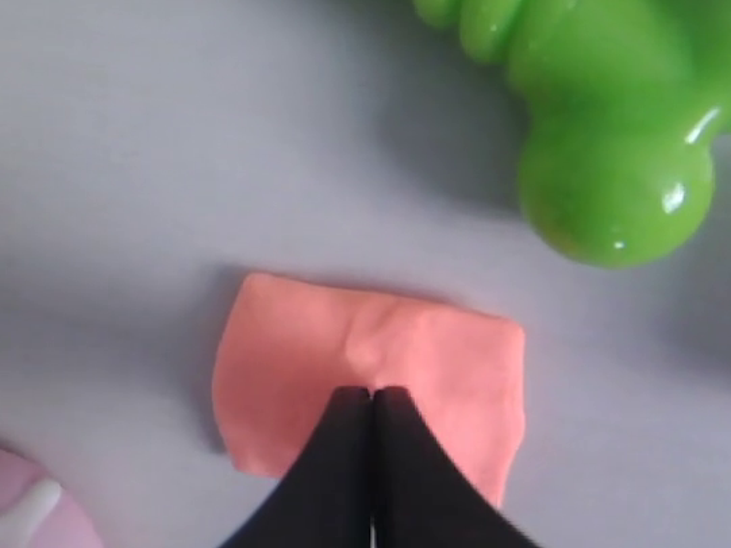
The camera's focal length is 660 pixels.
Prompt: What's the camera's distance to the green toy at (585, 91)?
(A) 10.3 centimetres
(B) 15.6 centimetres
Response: A

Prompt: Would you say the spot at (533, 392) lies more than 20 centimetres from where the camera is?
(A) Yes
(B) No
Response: B

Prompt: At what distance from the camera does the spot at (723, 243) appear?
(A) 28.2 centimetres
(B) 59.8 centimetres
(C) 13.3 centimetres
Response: C

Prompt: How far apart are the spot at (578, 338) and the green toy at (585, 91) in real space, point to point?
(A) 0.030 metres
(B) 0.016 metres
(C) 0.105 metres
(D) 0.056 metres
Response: D

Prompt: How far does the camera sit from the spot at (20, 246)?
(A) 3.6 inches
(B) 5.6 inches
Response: B

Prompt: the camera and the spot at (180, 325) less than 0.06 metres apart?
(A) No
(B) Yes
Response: A

